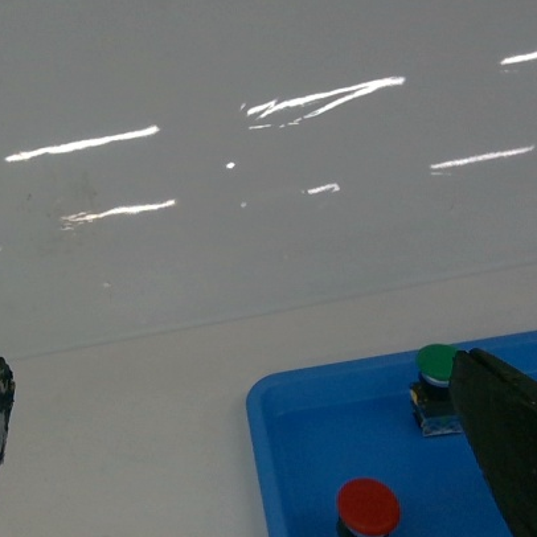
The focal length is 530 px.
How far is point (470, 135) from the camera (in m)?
0.623
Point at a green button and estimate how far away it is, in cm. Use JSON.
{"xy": [434, 360], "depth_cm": 42.4}
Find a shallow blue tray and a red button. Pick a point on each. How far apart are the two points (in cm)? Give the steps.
Shallow blue tray: at (331, 425), depth ≈ 47.7 cm
Red button: at (369, 508), depth ≈ 33.1 cm
Offset across the image ≈ 1.5 cm
Depth offset = 47.7 - 33.1 = 14.6 cm
Distance = sqrt(offset across the image^2 + depth offset^2) = sqrt(1.5^2 + 14.6^2) = 14.7 cm
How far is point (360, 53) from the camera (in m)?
0.608
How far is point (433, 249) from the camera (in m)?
0.644
